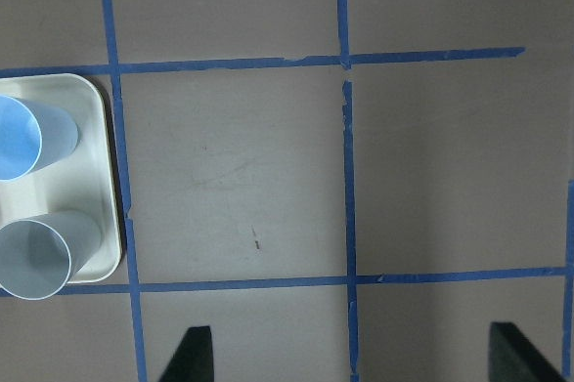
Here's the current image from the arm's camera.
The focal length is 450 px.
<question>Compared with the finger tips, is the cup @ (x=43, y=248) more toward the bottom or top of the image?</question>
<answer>Top</answer>
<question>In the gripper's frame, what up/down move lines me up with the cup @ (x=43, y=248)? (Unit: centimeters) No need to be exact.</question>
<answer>Down: 6 cm</answer>
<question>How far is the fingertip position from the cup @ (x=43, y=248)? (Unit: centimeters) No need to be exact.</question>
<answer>Around 43 cm</answer>
